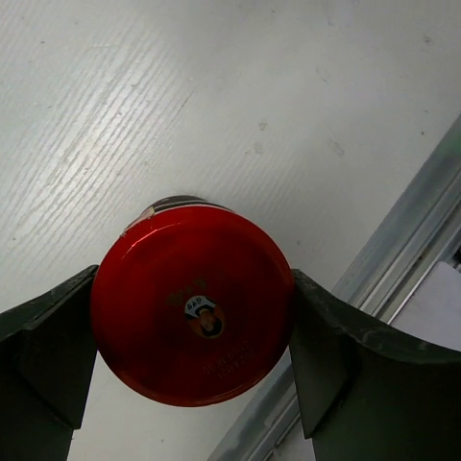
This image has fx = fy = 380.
> Would the red lid make it through a 20cm-wide passage?
yep
